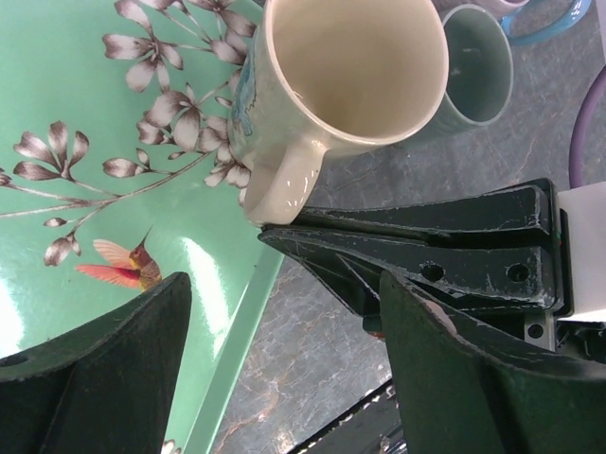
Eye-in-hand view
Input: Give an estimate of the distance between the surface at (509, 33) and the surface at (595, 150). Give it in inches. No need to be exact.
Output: Roughly 10 in.
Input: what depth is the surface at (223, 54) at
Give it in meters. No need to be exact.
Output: Roughly 0.30 m.
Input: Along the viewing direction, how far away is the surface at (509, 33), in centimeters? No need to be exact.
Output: Roughly 43 cm.
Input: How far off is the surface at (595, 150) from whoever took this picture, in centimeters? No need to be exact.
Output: Roughly 57 cm.
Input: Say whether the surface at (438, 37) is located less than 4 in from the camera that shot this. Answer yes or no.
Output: No.
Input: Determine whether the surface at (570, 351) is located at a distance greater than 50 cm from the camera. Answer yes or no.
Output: No.
